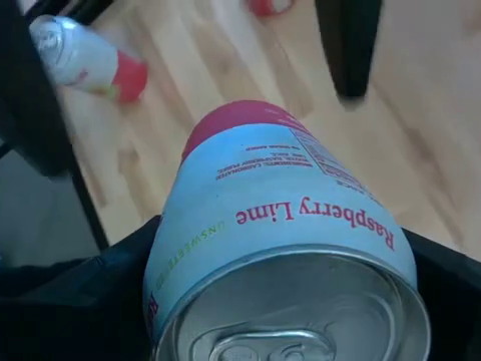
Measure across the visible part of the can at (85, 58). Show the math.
True span: about 5.9 cm
Endpoints: (70, 86), (99, 36)
Span in the image = sqrt((99 - 70)^2 + (86 - 36)^2) = 58 px
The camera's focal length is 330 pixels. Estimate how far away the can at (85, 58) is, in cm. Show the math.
Distance from the camera = focal length * true span / span in the image = 330 * 5.9 / 58 = 33.6 cm
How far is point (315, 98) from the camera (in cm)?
34.0
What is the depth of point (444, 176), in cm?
29.3
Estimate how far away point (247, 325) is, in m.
0.065
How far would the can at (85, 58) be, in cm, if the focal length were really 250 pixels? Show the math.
Distance from the camera = focal length * true span / span in the image = 250 * 5.9 / 58 = 25.4 cm
